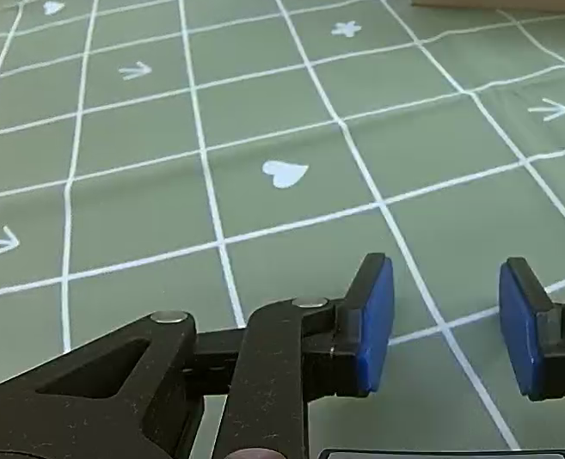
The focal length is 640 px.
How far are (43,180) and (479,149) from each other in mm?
157

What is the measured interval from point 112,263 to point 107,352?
10.3 cm

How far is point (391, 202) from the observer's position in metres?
0.196

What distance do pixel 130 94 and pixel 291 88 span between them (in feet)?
0.229

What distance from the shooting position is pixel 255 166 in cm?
21.8

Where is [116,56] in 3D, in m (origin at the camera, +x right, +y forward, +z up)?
(-0.081, 0.290, 0.078)

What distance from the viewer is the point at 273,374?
84 mm

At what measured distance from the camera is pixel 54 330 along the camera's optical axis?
0.175m

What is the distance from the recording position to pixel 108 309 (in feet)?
0.589

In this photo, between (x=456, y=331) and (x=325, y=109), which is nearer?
(x=456, y=331)

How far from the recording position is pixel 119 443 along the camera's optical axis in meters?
0.072

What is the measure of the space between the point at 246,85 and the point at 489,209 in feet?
0.387

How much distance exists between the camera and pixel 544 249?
6.78 inches

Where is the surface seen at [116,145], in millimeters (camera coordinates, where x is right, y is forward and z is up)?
(-64, 237, 29)

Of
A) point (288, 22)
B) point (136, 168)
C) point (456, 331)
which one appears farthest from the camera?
point (288, 22)

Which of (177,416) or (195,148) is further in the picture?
(195,148)

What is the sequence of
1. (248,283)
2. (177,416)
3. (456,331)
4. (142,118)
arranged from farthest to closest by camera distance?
(142,118), (248,283), (456,331), (177,416)

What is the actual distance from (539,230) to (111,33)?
0.231 m

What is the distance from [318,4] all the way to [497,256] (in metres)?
0.185

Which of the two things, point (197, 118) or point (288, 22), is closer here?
point (197, 118)

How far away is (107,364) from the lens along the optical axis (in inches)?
3.62

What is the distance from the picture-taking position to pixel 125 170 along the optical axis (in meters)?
0.225

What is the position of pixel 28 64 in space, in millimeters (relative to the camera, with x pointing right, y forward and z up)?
(-130, 296, 75)
